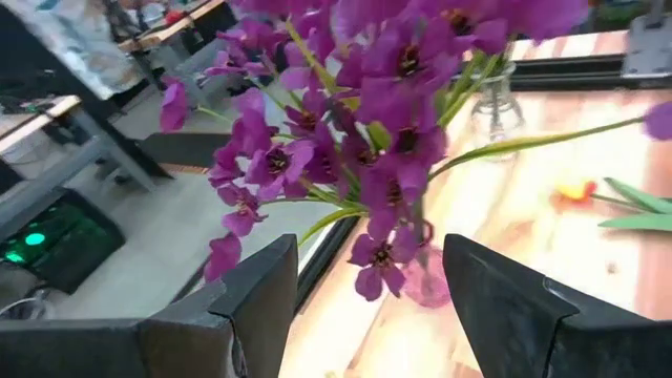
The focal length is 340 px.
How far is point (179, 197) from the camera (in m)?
2.424
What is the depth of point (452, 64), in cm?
10.0
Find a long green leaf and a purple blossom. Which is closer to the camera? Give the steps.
Long green leaf: pixel (654, 204), depth ≈ 35.5 cm
Purple blossom: pixel (379, 255), depth ≈ 14.5 cm
Compare the depths: 14.5 < 35.5
Answer: purple blossom
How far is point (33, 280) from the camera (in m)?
2.210
